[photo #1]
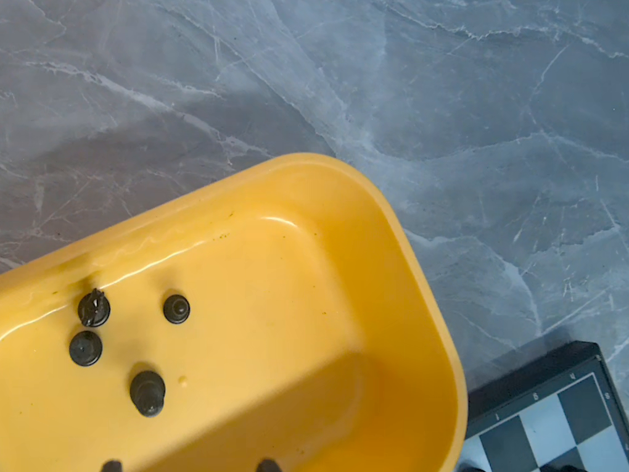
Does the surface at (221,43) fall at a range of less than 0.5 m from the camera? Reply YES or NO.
YES.
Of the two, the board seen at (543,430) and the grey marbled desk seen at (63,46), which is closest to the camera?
The grey marbled desk.
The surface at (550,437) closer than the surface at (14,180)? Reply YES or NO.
NO.
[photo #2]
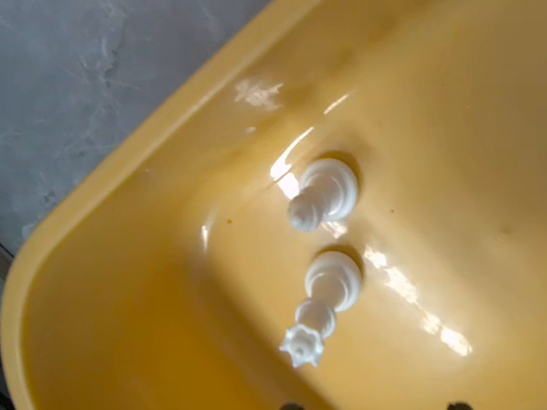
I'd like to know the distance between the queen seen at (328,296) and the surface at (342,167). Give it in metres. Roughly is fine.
About 0.04 m.
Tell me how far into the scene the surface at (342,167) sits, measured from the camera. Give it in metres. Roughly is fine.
About 0.14 m.
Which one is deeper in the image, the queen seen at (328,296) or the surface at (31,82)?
The surface at (31,82).
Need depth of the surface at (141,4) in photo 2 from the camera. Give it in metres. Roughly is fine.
About 0.16 m.
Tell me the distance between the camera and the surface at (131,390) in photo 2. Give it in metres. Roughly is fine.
About 0.15 m.
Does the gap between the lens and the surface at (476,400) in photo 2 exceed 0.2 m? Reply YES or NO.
NO.
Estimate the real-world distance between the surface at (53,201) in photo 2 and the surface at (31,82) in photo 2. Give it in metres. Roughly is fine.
About 0.04 m.
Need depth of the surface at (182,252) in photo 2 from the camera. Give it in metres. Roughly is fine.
About 0.17 m.
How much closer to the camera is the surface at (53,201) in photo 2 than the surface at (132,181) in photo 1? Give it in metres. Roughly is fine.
0.04 m.
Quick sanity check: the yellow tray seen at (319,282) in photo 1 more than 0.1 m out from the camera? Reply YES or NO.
YES.
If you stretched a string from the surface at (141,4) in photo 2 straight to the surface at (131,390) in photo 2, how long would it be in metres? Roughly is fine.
About 0.12 m.
